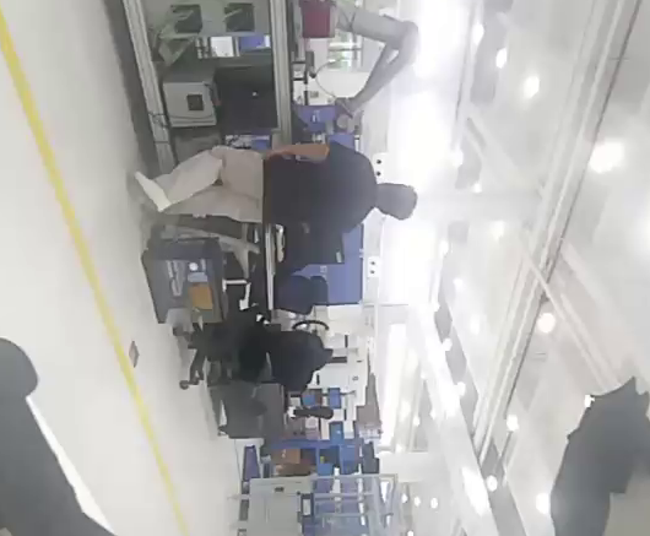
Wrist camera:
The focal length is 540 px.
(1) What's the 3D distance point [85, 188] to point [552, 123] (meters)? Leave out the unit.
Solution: 4.62
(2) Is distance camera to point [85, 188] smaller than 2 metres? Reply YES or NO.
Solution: NO
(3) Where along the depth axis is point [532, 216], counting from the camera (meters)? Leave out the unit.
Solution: 6.05
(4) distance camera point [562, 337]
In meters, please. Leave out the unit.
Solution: 5.64
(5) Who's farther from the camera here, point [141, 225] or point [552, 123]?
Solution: point [552, 123]
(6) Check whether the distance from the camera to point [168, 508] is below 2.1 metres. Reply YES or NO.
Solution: NO
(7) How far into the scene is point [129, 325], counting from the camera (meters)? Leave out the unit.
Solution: 2.95
